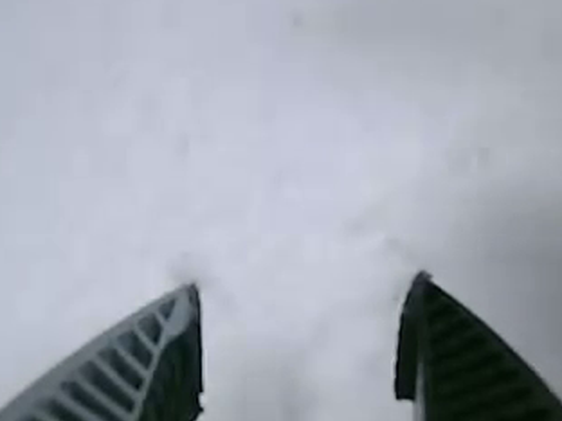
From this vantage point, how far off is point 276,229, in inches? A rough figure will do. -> Close to 9 in.
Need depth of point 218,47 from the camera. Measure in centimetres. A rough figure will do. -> 29 cm, roughly.
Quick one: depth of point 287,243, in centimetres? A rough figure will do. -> 23 cm, roughly.
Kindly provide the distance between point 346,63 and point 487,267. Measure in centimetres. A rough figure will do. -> About 9 cm.
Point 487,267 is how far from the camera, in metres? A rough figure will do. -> 0.21 m from the camera.
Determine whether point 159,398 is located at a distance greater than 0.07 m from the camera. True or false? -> True.
